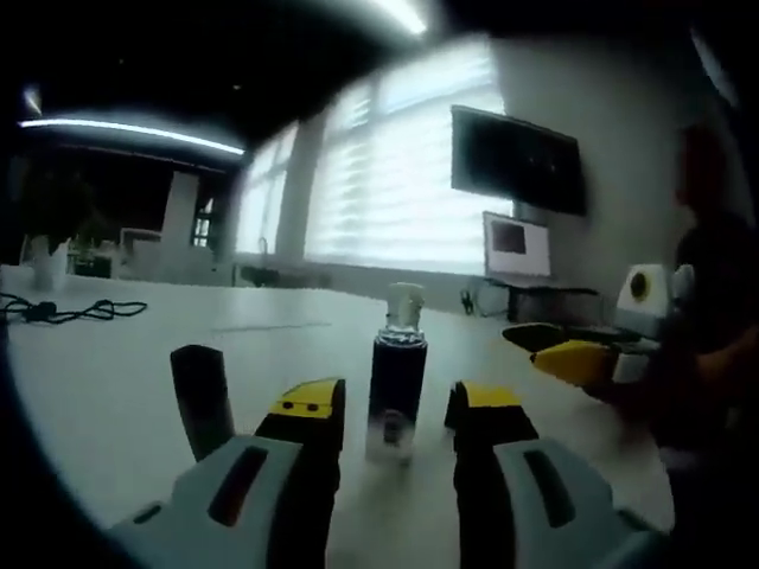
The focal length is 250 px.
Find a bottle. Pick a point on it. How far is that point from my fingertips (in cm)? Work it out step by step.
Where the fingertips would meet: at (384, 375), depth ~ 12.4 cm
Bottle: at (399, 358), depth ~ 12.4 cm
Forward = object depth - fingertip depth = 12.4 - 12.4 = 0.0 cm
Right of the fingertips ~ 0.8 cm
Down from the fingertips ~ -1.0 cm
Distance = sqrt(forward**2 + right**2 + down**2) = sqrt(0.0**2 + 0.8**2 + (-1.0)**2) = 1.3 cm
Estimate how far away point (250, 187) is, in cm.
312.2
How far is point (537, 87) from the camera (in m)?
0.89
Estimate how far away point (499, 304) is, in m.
1.05
